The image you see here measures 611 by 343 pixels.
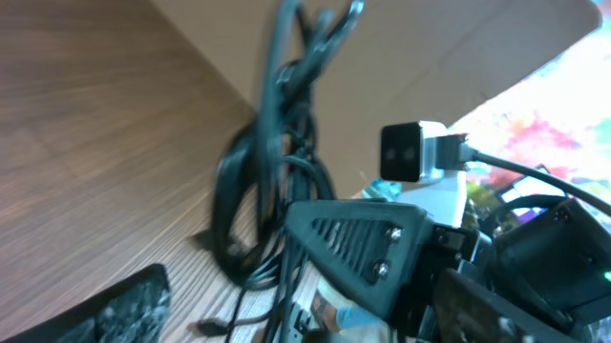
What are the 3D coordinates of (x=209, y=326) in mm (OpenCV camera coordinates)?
(-133, 213, 424)

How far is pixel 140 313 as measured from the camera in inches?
3.12

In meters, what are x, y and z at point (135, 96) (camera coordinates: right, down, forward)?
(-0.313, -0.138, 0.562)

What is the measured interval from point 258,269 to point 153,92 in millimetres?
547

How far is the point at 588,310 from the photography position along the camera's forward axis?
18.7cm

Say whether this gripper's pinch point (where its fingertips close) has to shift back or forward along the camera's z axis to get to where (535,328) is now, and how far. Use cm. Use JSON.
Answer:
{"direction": "back", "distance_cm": 3.5}

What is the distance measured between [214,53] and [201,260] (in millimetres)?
554

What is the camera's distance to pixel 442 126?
20.6 centimetres

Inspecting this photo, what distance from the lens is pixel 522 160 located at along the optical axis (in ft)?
6.920

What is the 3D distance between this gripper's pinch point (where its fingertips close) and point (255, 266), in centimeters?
8.1

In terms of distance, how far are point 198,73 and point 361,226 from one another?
0.687 meters

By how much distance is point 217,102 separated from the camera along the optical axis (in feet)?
2.388

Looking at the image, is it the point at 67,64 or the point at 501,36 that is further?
the point at 501,36

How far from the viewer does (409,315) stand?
0.537 ft

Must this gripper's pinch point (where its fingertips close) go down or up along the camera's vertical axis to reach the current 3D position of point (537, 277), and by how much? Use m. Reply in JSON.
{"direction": "down", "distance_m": 0.034}

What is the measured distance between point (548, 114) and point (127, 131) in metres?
2.364

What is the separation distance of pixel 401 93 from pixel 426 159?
559mm

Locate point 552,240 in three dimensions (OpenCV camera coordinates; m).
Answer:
(0.155, 0.043, 0.192)

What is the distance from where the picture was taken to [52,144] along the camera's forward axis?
16.23 inches

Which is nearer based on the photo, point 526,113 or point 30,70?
point 30,70

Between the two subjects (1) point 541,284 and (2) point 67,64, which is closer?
(1) point 541,284

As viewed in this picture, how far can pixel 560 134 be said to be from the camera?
6.480 ft

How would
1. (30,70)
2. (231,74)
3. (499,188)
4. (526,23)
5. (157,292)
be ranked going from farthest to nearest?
(499,188) > (231,74) > (526,23) > (30,70) > (157,292)

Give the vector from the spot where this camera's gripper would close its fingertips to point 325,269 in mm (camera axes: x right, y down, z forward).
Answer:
(11, 19, 71)

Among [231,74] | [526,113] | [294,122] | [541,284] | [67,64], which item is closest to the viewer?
[294,122]

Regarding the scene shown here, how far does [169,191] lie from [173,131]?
5.47 inches

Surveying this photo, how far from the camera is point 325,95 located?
76.5 centimetres
